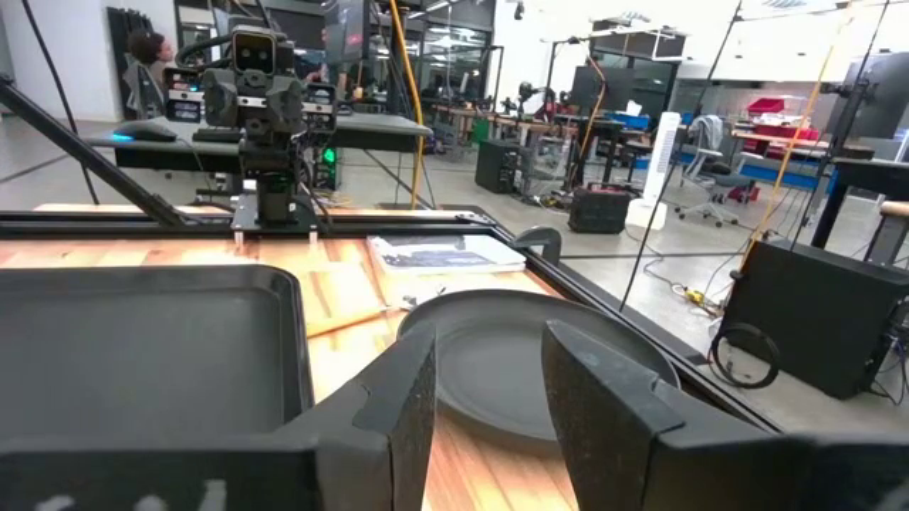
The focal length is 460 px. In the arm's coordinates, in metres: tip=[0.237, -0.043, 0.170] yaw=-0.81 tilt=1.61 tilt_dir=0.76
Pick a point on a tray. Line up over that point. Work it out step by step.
Tray: at (156, 352)
Going straight down, the gripper lands: below the image
Offset right in the image ≈ -0.254 m
Offset up in the image ≈ 0.264 m
Image right, in the arm's axes = (cos(yaw), sin(yaw)) = (cos(-0.81), sin(-0.81)) = (0.689, -0.724)
Image up, in the arm's axes = (-sin(yaw), cos(yaw)) = (0.724, 0.689)
Move = offset right * image right + offset up * image up = -0.254 * (0.689, -0.724) + 0.264 * (0.724, 0.689) = (0.016, 0.366) m
Target = tip + move = (0.237, -0.043) + (0.016, 0.366) = (0.253, 0.323) m
Distance to move = sqrt(0.016^2 + 0.366^2) = 0.366 m
Lined up before moving (within 0.02 m)? 0.366 >= 0.02, so no
